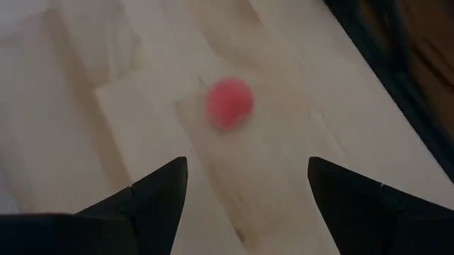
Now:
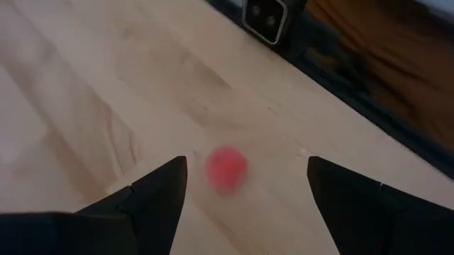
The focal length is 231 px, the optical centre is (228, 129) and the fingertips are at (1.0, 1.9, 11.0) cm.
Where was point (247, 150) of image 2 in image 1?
[256, 91]
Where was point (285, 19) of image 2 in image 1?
out of view
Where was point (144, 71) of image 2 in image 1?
out of view
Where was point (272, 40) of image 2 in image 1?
out of view
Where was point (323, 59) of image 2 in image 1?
[373, 24]
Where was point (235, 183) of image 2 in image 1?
[233, 121]
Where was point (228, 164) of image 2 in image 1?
[232, 99]
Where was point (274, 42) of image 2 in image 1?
out of view
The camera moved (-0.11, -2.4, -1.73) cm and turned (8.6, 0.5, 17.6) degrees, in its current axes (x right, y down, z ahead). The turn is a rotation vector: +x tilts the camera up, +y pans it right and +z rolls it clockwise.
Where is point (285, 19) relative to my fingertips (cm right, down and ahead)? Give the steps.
Match in image 1: out of view, so can't triangulate
Depth by eye: about 18.6 cm
Right of the camera = (x - centre x) * depth / focal length = (285 - 228) * 18.6 / 231 = 4.6 cm
Down from the camera = (y - centre y) * depth / focal length = (19 - 129) * 18.6 / 231 = -8.9 cm
Offset = (right, down, depth) - fingertips = (4.6, -8.9, 18.6) - (1.0, 1.9, 11.0) = (3.6, -10.8, 7.6) cm
Between the fingers? no
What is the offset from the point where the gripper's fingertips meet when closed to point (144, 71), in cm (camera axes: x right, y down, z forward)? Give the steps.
Match in image 1: out of view, so can't triangulate
Depth by eye: about 22.7 cm
Right of the camera: about -8.4 cm
Down from the camera: about -5.8 cm
Offset = (right, down, depth) - fingertips = (-8.4, -5.8, 22.7) - (1.0, 1.9, 11.0) = (-9.4, -7.7, 11.7) cm
Between the fingers? no
